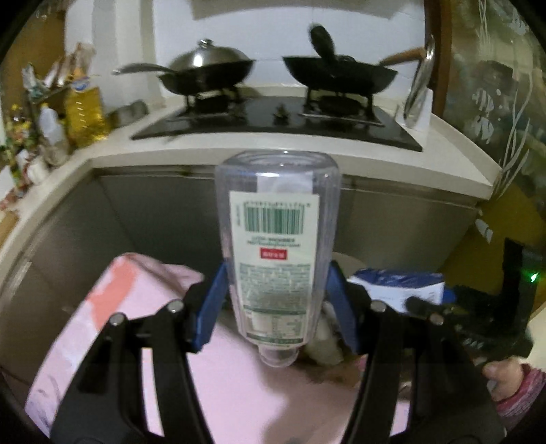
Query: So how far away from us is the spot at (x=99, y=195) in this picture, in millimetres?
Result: 519 millimetres
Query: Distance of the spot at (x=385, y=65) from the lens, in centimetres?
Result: 31.8 centimetres
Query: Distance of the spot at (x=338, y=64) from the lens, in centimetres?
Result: 33.3 centimetres
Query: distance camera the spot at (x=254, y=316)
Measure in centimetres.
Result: 10.3 centimetres
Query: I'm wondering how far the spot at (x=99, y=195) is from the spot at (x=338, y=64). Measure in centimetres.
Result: 77.9 centimetres
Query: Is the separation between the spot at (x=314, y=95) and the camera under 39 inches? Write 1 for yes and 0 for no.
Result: 1
